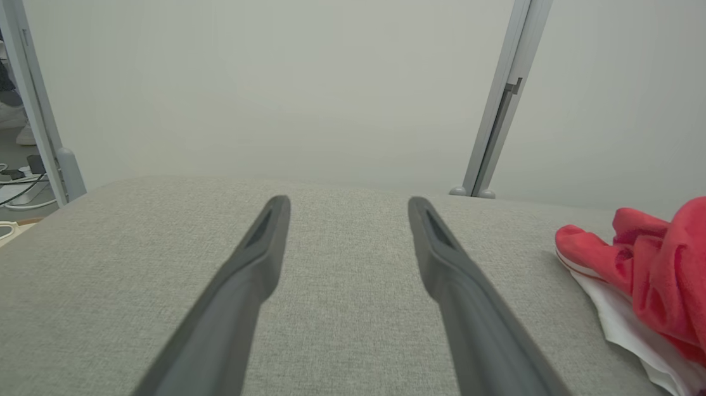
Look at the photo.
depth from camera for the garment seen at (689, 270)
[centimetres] 18.5 centimeters
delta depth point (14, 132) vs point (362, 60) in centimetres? 83.3 centimeters
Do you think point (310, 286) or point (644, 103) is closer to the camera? point (310, 286)
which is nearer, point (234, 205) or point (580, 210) point (234, 205)
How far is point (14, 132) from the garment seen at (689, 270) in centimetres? 229.3 centimeters
